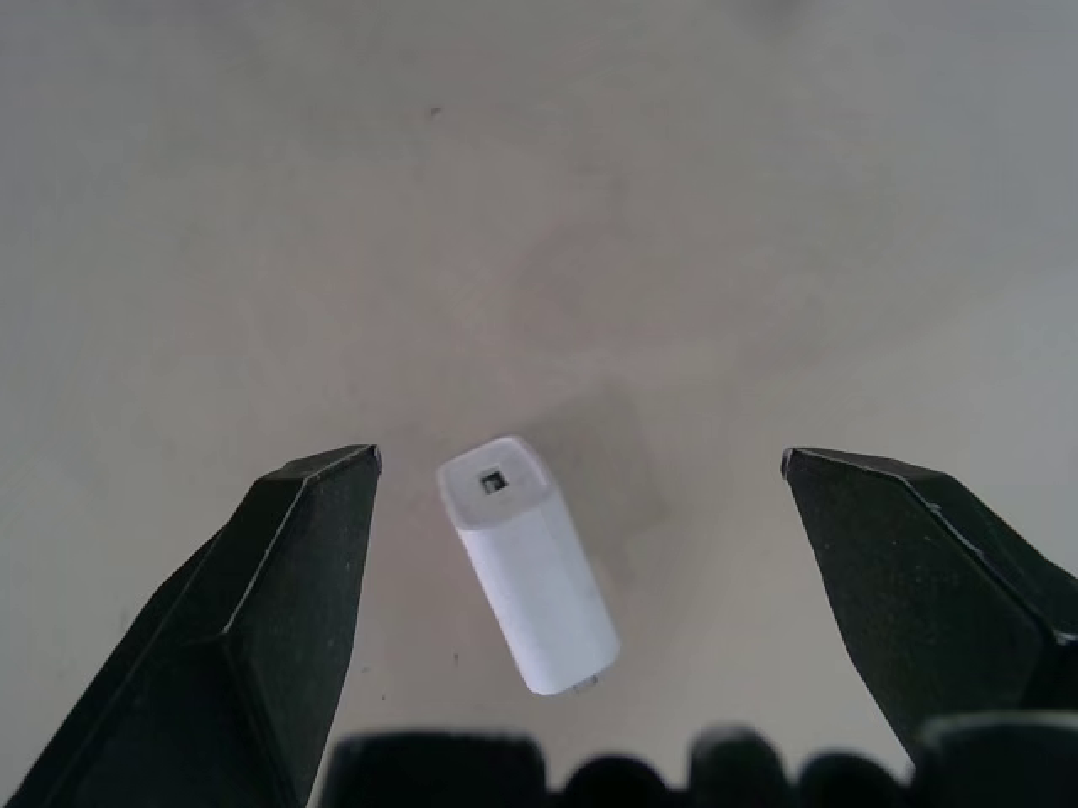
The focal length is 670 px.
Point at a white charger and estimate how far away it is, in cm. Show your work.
Location: (524, 566)
Opposite edges: (479, 446), (585, 682)
Size in the image = √((585 - 479)² + (682 - 446)²) = 259 px
Real size ≈ 5.2 cm
Depth = focal length × real size / size in the image = 670 × 5.2 / 259 = 13.5 cm
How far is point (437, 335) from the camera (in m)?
0.142
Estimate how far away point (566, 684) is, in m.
0.132
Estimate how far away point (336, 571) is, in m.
0.085
